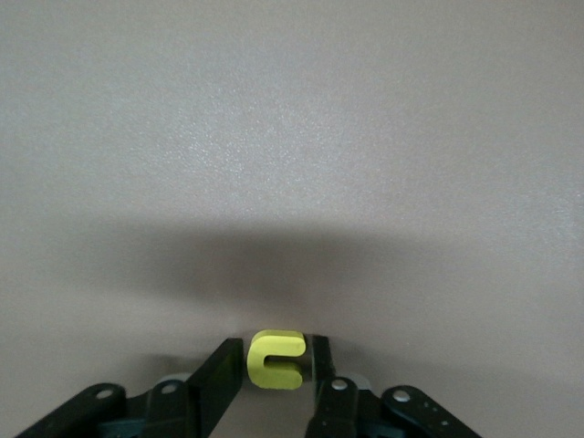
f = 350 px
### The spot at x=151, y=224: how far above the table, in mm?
About 0 mm

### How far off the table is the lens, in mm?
About 151 mm

